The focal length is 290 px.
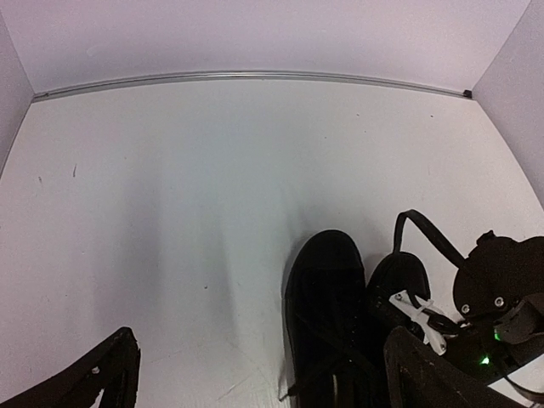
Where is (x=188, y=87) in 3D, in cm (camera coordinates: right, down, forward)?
(-13.8, -20.1, 48.3)

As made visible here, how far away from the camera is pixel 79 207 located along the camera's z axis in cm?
33.7

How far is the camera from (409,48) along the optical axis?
550mm

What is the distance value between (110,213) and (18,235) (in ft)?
0.50

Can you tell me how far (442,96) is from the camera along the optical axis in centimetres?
61.1

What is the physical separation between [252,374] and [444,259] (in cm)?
31.7

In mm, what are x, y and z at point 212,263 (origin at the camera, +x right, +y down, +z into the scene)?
(-62, 75, 329)

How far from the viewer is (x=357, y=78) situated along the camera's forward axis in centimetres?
59.3

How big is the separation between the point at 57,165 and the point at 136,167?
139mm

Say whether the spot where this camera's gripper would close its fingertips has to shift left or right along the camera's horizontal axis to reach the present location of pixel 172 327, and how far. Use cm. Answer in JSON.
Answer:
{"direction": "left", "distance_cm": 10.0}

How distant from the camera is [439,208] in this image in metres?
0.42

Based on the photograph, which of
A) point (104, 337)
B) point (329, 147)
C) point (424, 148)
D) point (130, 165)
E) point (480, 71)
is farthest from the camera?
point (480, 71)

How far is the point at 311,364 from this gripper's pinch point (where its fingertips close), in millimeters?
210

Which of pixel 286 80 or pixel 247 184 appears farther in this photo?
pixel 286 80

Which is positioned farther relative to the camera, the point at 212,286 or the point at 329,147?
the point at 329,147

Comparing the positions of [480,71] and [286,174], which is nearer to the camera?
[286,174]

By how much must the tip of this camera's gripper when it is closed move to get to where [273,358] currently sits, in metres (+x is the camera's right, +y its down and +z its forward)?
(0.009, 0.121, 0.187)

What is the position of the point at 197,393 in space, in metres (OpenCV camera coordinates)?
(-0.070, 0.204, 0.250)

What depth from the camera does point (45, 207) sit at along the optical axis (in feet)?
1.07

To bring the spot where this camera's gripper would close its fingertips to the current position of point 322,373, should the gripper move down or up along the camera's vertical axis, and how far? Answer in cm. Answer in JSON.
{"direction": "down", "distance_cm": 12.4}

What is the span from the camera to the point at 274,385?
265mm

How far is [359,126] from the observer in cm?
48.8

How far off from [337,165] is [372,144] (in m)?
0.09

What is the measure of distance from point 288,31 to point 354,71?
19.5cm

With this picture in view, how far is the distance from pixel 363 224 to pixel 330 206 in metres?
0.05

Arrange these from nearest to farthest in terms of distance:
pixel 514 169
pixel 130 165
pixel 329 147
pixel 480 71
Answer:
pixel 130 165, pixel 329 147, pixel 514 169, pixel 480 71

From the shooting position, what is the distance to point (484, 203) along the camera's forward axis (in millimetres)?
444
